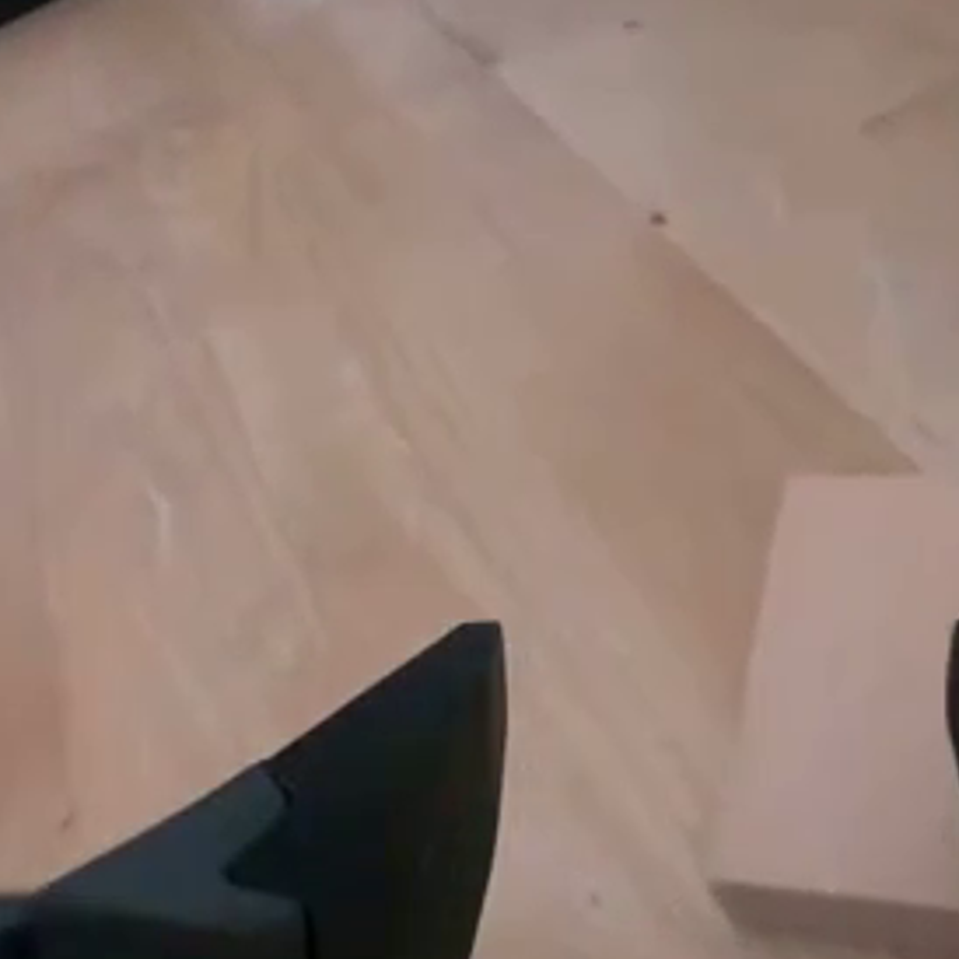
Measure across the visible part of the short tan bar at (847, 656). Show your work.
Real size ≈ 6.3 cm
Opposite edges: (847, 477), (847, 946)
Size in the image = 946 − 477 = 469 px
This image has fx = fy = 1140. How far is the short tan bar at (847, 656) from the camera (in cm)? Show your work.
Depth = focal length × real size ÷ size in the image = 1140 × 6.3 ÷ 469 = 15.3 cm
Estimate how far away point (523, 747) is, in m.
0.161
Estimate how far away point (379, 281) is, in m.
0.244
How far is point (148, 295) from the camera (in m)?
0.264
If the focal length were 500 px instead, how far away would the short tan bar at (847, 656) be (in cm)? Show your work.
Depth = focal length × real size ÷ size in the image = 500 × 6.3 ÷ 469 = 6.7 cm
